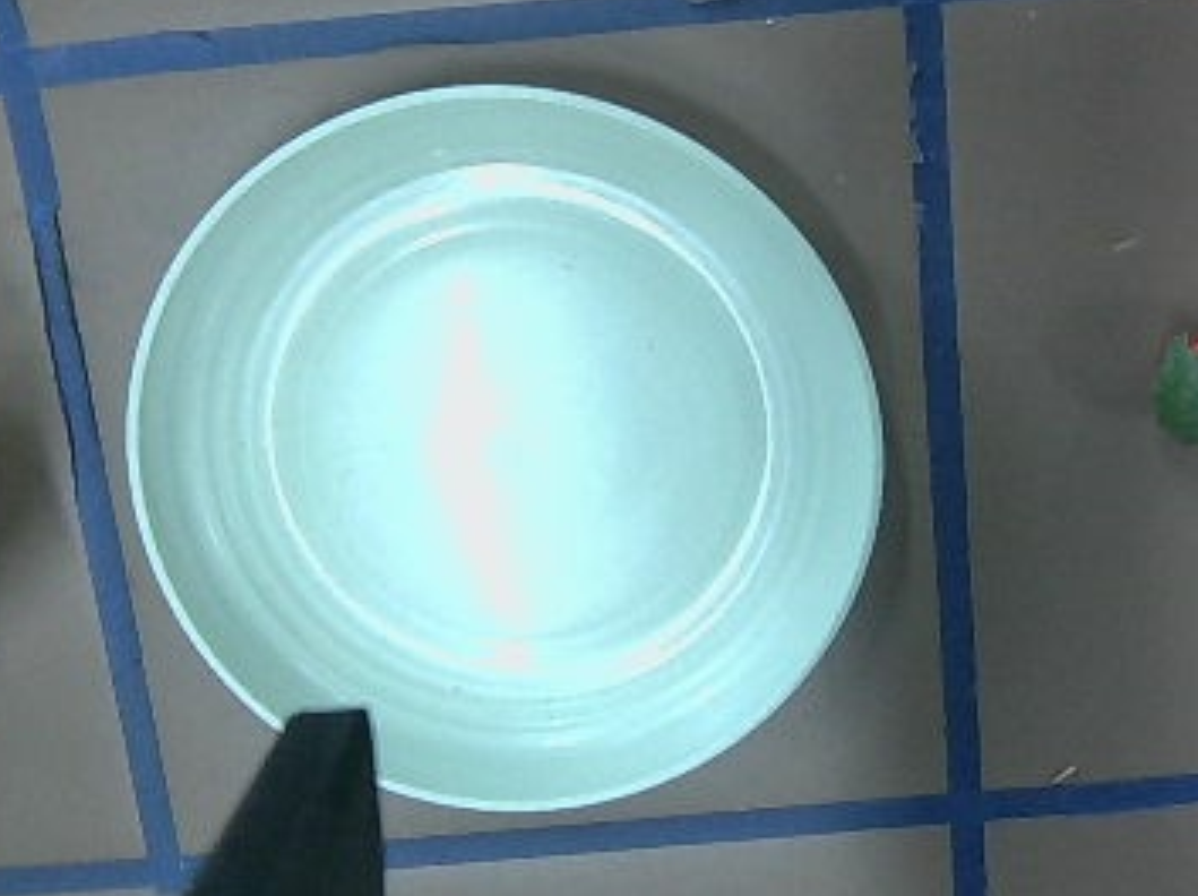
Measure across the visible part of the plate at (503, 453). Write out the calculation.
Actual size ~ 19.8 cm
Edge pixels: (170, 267), (839, 621)
Apparent size = sqrt((839 - 170)**2 + (621 - 267)**2) = 757 px
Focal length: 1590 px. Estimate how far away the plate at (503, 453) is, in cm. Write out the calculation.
Depth = focal length * actual size / apparent size = 1590 * 19.8 / 757 = 41.6 cm
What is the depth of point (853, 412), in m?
0.417
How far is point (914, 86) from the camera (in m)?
0.418
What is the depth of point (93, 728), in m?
0.462
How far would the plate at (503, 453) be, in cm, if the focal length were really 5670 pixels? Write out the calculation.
Depth = focal length * actual size / apparent size = 5670 * 19.8 / 757 = 148.3 cm
